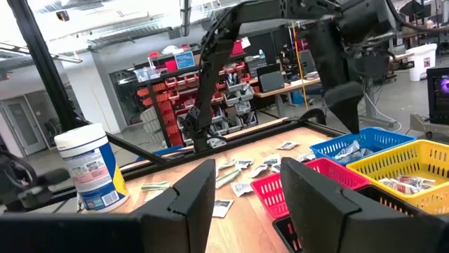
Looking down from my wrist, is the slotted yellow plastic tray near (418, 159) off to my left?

nope

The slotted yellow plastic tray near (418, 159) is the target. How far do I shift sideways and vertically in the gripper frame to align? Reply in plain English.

It's 32.4 centimetres right and 13.2 centimetres down.

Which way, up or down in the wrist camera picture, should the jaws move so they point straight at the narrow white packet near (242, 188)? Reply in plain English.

That's a move down.

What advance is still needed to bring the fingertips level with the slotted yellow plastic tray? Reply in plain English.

Around 25.1 centimetres forward.

